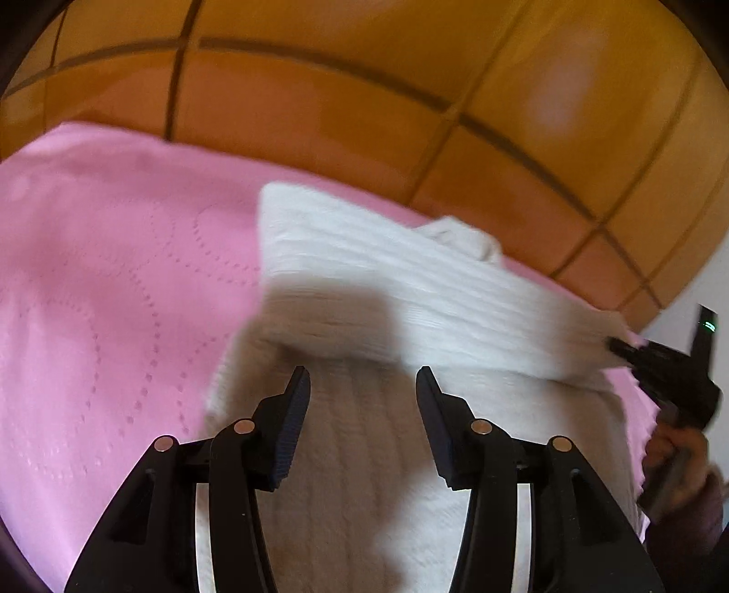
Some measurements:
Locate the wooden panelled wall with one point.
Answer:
(x=318, y=105)
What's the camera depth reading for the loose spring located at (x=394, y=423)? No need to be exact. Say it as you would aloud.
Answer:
Not in frame
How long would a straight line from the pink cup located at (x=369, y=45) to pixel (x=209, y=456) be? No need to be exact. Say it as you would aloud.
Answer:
No pink cup in this image
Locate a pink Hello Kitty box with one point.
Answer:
Can't see any pink Hello Kitty box
